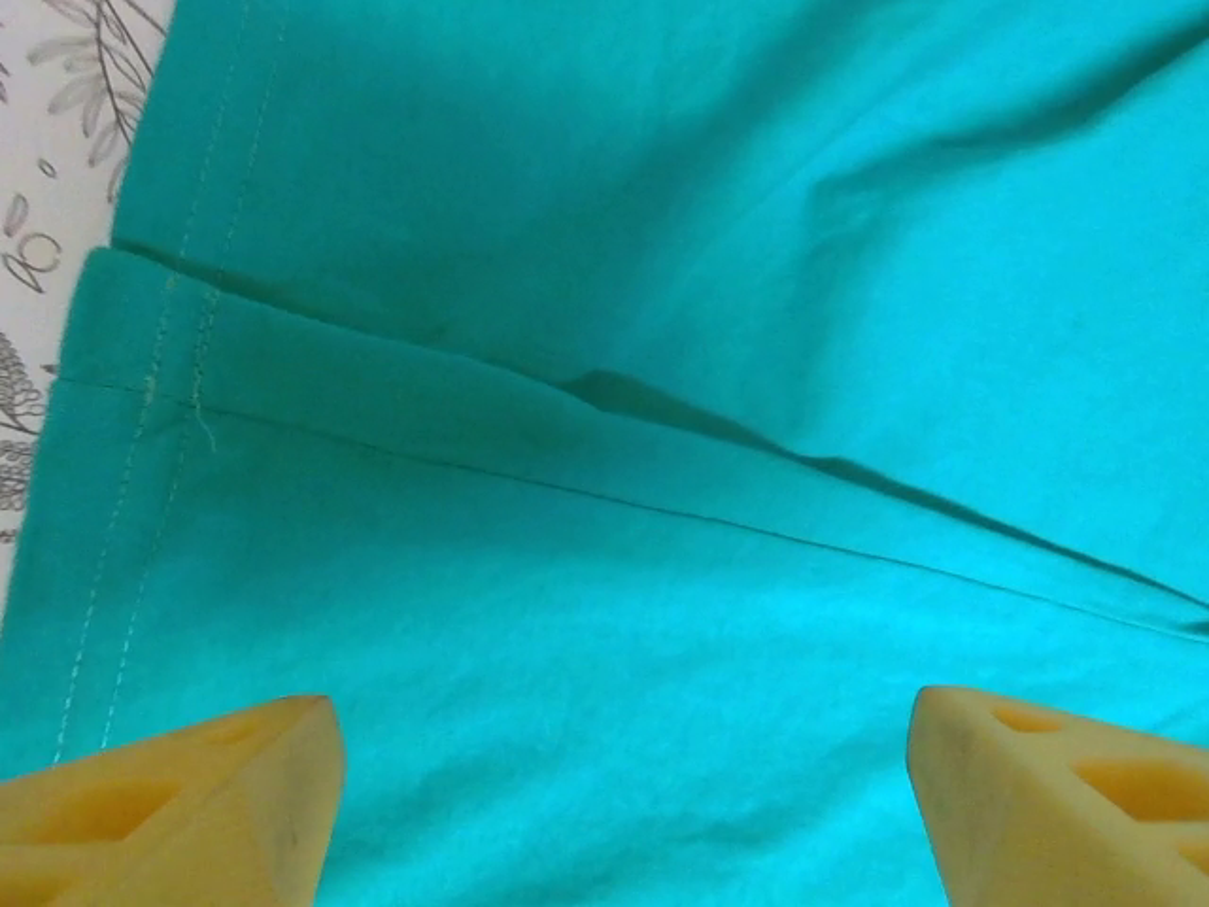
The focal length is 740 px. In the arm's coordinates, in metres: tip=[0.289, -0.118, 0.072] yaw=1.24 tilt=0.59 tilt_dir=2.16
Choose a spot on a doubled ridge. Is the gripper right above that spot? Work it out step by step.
Doubled ridge: pixel (662, 426)
Going straight down, the gripper lands at: (518, 631)
Gap right in the picture ≈ 0.033 m
Gap up in the picture ≈ 0.041 m
Picture right, in the arm's axes = (cos(yaw), sin(yaw)) = (cos(1.24), sin(1.24)) = (0.325, 0.946)
Picture up, in the arm's axes = (-sin(yaw), cos(yaw)) = (-0.946, 0.325)
Move = gap right * picture right + gap up * picture up = 0.033 * (0.325, 0.946) + 0.041 * (-0.946, 0.325) = (-0.028, 0.045) m
Goal = tip + move = (0.289, -0.118) + (-0.028, 0.045) = (0.261, -0.073) m
Length of the move = sqrt((-0.028)^2 + 0.045^2) = 0.053 m
Lined up (within 0.02 m)? 0.053 >= 0.02, so no
